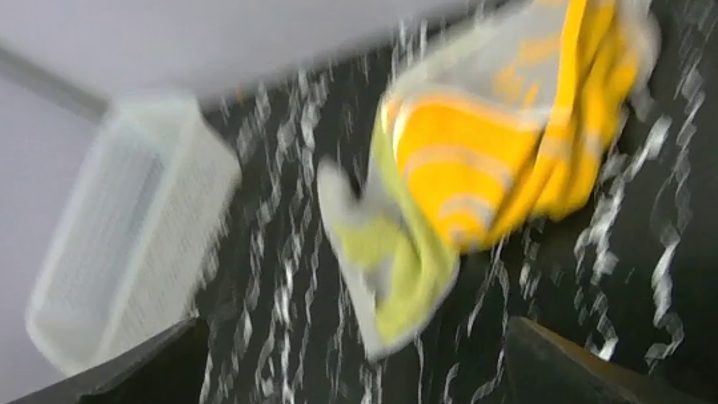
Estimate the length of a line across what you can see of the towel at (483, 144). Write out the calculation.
Real span ≈ 33.2 cm
Edge pixels: (338, 258), (649, 15)
Span in the image = sqrt((649 - 338)^2 + (258 - 15)^2) = 395 px
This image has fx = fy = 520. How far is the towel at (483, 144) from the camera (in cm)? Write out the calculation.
Distance from the camera = focal length * real span / span in the image = 520 * 33.2 / 395 = 43.7 cm
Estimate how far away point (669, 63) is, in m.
0.393
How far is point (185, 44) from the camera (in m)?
0.654
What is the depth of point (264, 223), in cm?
65.9
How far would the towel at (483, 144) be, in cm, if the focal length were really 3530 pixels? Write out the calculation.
Distance from the camera = focal length * real span / span in the image = 3530 * 33.2 / 395 = 296.7 cm
